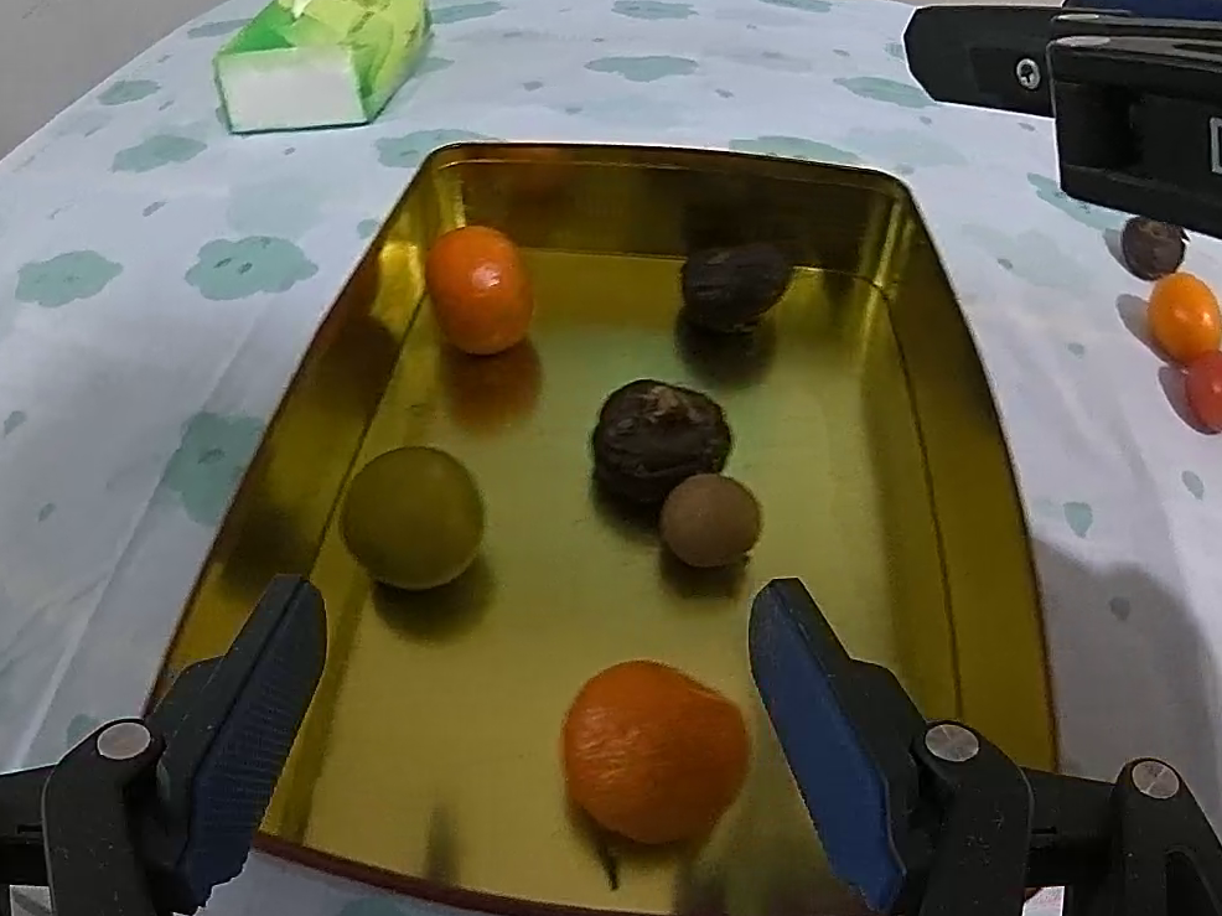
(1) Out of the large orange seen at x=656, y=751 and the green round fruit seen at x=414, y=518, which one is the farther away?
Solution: the green round fruit
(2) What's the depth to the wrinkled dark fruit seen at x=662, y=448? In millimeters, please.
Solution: around 201 millimeters
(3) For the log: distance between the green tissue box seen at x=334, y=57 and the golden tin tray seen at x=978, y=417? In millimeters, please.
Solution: around 356 millimeters
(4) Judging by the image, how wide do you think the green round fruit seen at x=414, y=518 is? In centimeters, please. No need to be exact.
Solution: around 4 centimeters
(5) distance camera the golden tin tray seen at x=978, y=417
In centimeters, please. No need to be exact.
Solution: around 17 centimeters
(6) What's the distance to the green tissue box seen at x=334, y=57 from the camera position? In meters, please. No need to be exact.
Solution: around 0.38 meters
